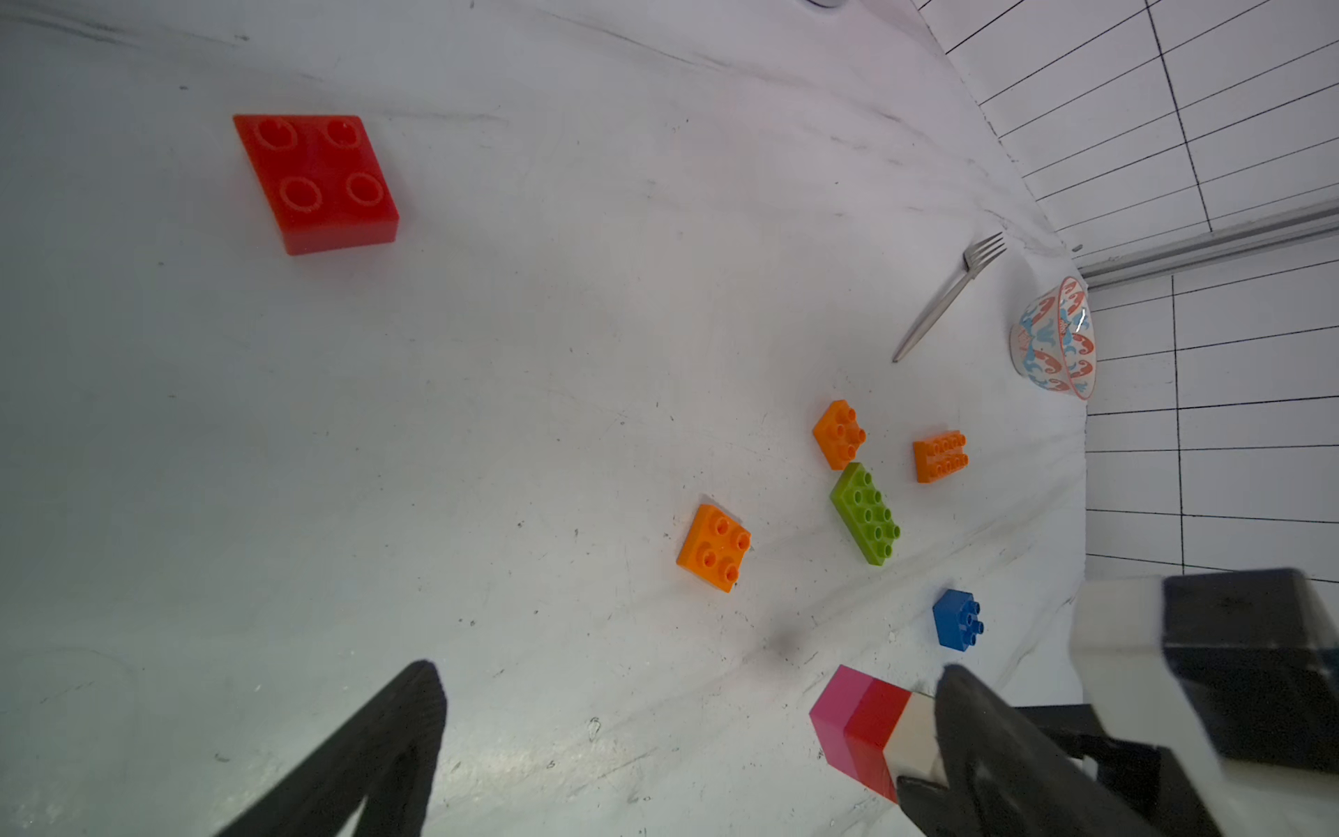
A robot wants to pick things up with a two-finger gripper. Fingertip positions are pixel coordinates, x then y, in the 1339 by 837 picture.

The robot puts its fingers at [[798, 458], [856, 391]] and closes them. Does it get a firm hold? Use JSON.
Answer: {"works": true}

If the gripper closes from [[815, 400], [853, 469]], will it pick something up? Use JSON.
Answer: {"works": false, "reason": "blocked"}

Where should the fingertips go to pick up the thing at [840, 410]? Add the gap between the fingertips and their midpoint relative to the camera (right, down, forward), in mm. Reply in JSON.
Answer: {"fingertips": [[815, 466], [853, 402]], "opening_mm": 59, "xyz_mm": [95, 8, 312]}

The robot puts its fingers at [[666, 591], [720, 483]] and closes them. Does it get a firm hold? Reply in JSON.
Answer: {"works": true}

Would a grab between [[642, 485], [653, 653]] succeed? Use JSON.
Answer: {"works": false, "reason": "misses"}

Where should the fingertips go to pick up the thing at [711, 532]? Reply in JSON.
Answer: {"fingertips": [[672, 522], [744, 569]]}

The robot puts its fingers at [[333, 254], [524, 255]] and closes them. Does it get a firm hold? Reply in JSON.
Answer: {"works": false, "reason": "finger_hits_object"}

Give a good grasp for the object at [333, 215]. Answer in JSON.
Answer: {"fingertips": [[213, 204], [414, 187]]}

